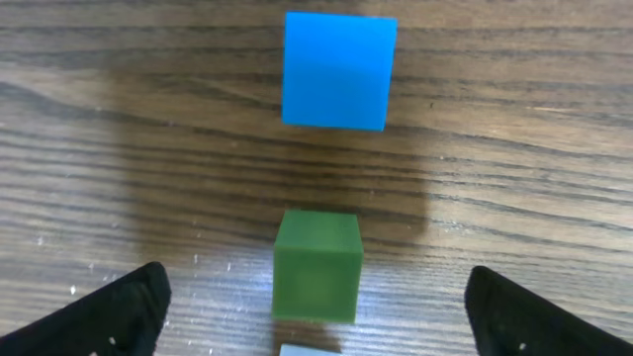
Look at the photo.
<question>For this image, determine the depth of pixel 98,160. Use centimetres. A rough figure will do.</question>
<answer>11 centimetres</answer>
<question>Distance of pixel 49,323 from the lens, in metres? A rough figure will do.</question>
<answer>0.07 metres</answer>
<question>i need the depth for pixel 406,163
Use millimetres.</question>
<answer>110 millimetres</answer>
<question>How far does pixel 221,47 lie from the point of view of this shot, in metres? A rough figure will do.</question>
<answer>0.10 metres</answer>
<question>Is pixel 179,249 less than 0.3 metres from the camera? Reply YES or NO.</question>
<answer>YES</answer>
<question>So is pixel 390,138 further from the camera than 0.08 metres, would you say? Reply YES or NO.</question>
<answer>YES</answer>
